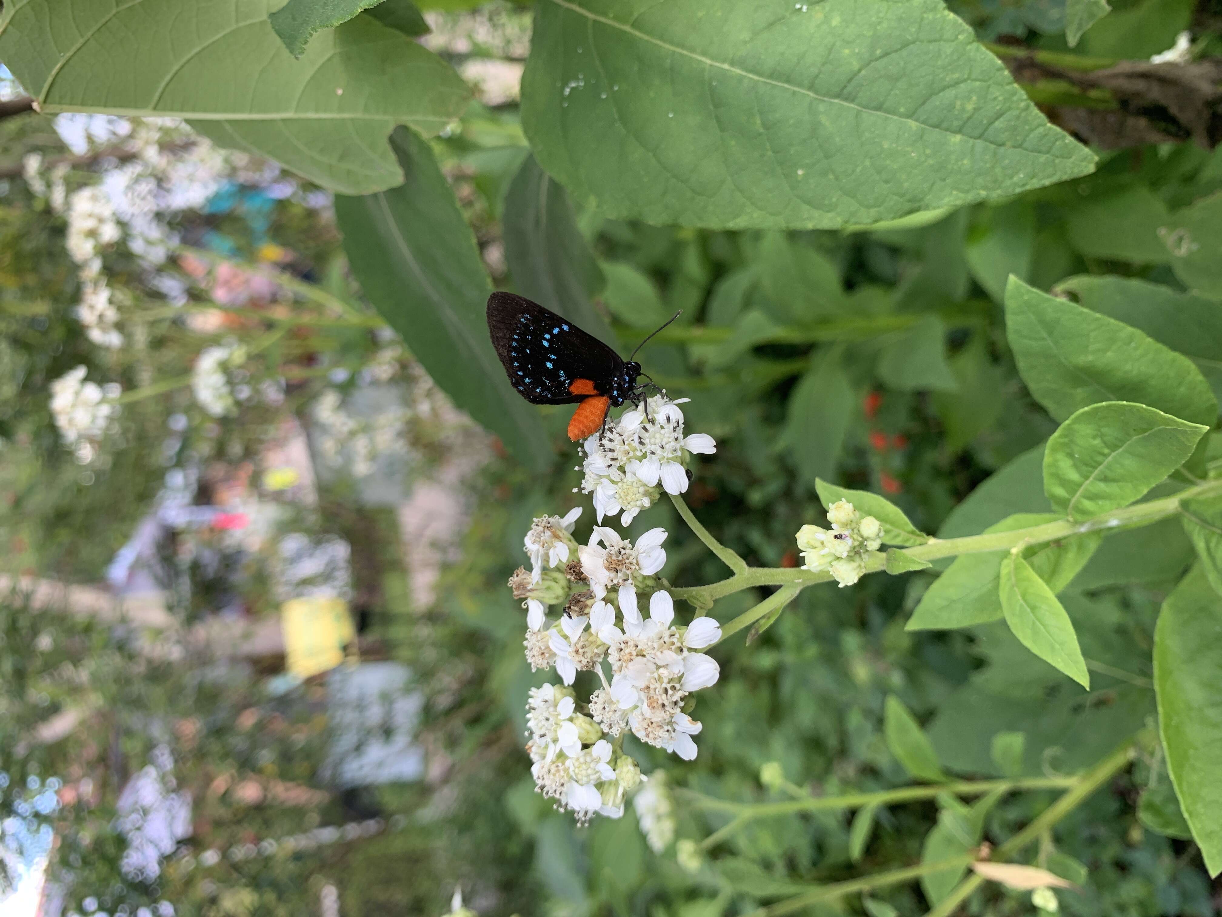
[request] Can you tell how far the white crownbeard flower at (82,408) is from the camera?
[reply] 12.3 inches
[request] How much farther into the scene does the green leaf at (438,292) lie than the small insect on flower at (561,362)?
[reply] 1.0 inches
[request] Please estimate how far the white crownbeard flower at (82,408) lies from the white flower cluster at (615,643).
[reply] 9.6 inches
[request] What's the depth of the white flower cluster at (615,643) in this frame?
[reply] 5.5 inches
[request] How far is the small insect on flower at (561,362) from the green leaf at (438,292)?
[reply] 1.4 inches
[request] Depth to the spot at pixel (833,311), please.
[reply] 10.3 inches
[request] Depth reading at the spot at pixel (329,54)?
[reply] 5.8 inches
